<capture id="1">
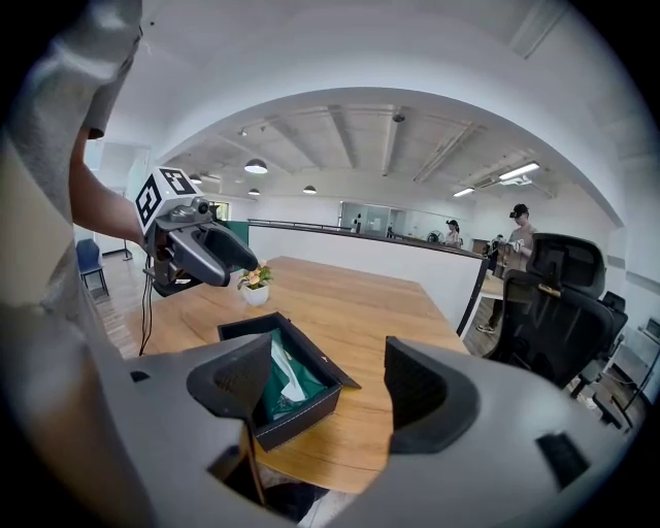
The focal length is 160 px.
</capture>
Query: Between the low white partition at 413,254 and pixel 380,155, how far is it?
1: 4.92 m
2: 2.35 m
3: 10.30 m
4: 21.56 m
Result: 1: 4.92 m
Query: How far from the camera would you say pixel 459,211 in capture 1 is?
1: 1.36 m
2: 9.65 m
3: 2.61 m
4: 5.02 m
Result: 4: 5.02 m
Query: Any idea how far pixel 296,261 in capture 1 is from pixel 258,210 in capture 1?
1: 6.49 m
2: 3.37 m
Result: 1: 6.49 m
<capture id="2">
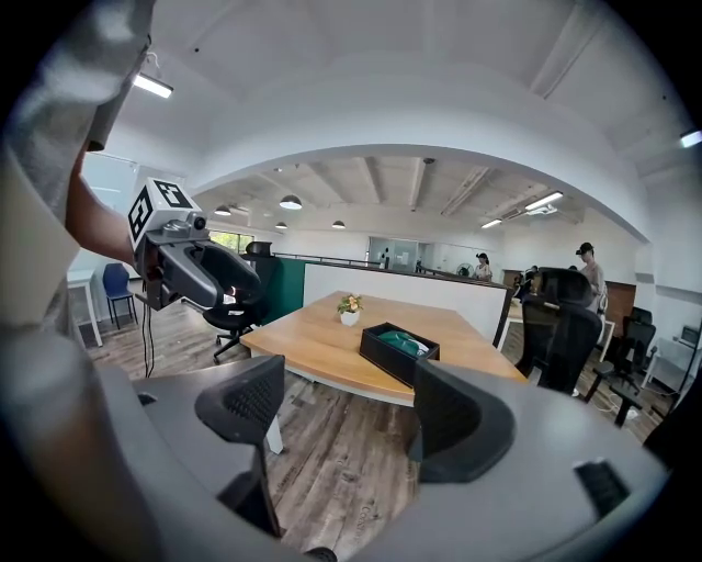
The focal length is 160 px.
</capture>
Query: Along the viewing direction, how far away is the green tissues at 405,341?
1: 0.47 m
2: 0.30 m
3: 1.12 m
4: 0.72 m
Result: 1: 0.47 m
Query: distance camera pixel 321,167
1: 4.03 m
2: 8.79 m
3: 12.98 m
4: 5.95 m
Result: 1: 4.03 m
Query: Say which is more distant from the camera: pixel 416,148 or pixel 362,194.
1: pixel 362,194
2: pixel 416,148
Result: 1: pixel 362,194
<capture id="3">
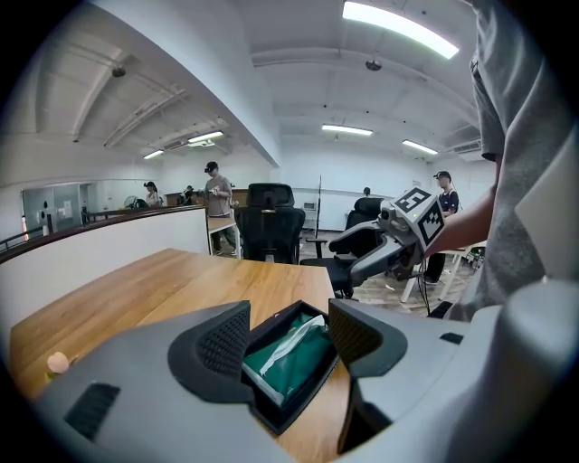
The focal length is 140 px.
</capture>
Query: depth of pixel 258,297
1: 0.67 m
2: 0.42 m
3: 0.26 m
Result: 2: 0.42 m
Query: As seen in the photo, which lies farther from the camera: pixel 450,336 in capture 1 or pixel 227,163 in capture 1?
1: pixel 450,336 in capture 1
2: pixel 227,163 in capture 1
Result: 2: pixel 227,163 in capture 1
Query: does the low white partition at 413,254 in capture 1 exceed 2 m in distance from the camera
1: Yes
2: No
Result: 2: No
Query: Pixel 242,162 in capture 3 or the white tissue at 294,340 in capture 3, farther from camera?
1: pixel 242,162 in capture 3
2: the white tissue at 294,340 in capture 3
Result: 1: pixel 242,162 in capture 3
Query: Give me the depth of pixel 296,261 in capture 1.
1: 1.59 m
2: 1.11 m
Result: 2: 1.11 m
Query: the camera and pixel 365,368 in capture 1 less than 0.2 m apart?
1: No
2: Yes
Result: 1: No
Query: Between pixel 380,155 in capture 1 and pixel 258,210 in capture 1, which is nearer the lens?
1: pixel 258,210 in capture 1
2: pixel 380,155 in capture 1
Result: 2: pixel 380,155 in capture 1
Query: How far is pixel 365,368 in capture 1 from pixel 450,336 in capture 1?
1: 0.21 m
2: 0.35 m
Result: 2: 0.35 m
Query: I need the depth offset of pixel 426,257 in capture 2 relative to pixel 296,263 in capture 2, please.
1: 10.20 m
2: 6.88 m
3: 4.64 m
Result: 3: 4.64 m
